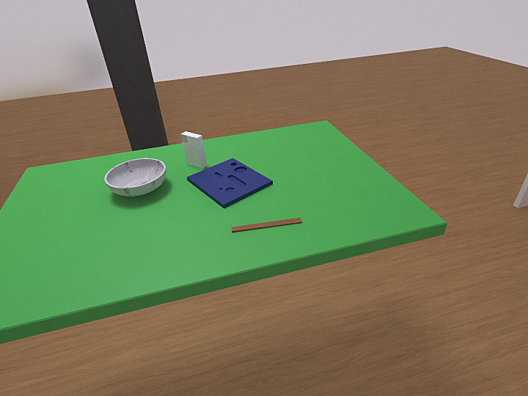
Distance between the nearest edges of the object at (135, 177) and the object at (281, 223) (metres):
0.200
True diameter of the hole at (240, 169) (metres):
0.030
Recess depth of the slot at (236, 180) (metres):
0.004
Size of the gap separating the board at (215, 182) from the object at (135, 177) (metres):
0.045
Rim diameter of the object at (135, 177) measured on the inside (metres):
0.118
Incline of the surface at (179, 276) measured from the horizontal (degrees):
0
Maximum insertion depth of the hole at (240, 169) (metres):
0.005
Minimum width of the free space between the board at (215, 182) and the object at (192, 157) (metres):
0.022
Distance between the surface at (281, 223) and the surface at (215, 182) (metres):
0.195
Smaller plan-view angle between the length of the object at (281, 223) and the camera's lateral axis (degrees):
9
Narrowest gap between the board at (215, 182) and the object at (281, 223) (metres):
0.065
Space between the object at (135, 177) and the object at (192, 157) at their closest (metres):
0.071
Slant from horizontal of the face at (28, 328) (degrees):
89
